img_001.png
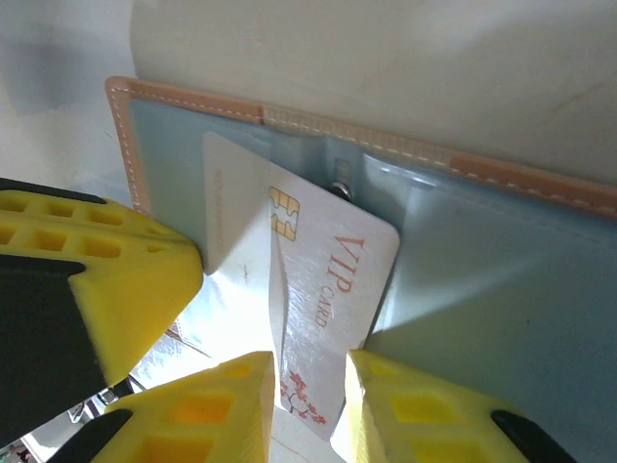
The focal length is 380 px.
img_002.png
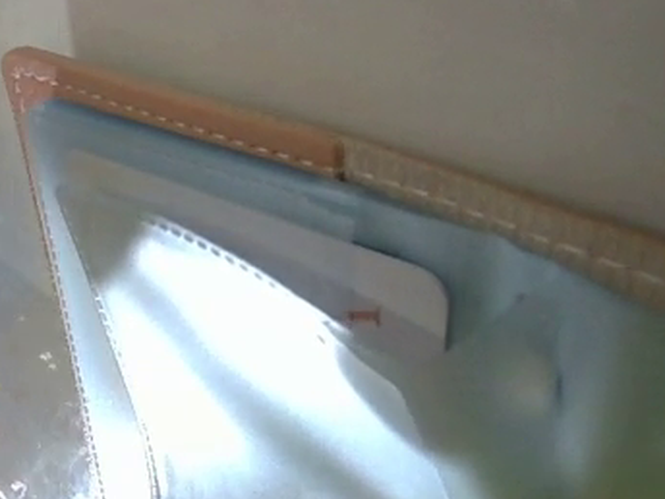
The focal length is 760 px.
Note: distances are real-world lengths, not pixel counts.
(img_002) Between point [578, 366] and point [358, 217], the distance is 24mm.
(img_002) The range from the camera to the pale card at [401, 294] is 73mm.
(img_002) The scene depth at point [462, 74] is 64mm.
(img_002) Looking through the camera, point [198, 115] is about 85mm away.
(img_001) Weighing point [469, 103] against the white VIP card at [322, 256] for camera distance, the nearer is point [469, 103].
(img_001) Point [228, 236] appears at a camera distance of 108mm.
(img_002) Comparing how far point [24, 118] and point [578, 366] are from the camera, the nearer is point [578, 366].
